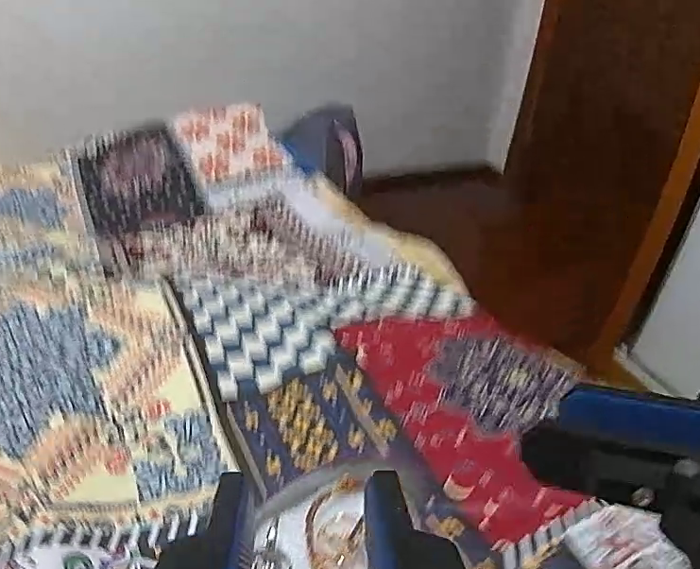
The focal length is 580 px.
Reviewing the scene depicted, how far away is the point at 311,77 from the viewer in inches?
63.26

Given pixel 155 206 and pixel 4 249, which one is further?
pixel 155 206

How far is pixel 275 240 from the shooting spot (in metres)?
0.62

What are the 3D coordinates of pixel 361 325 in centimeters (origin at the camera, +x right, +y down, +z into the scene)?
(0.8, 2.9, 40.7)

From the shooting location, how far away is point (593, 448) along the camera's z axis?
13.1 cm

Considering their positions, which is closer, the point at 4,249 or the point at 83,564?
the point at 83,564

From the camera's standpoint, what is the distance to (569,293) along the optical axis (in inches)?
67.77

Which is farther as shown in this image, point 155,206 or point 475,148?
point 475,148

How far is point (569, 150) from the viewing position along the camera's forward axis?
1.92 metres

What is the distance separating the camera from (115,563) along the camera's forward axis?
9.06 inches

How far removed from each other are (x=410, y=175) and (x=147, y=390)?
1.83m

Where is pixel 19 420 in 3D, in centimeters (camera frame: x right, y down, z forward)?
(-18.4, 7.2, 28.0)

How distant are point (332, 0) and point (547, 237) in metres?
1.09

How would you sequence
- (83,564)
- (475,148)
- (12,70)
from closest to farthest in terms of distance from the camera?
1. (83,564)
2. (12,70)
3. (475,148)

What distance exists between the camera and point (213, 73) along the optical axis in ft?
4.65

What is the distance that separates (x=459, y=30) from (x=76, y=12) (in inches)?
48.45

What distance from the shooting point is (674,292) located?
44.47 inches

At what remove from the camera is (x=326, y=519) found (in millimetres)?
247

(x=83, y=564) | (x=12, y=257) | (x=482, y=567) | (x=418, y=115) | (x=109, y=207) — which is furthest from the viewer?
(x=418, y=115)

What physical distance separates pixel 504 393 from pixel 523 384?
0.02 m

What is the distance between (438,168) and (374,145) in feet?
1.18

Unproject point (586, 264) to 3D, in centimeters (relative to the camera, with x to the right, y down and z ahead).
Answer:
(81.7, -8.4, 189.8)

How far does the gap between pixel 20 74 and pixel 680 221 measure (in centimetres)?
147.3
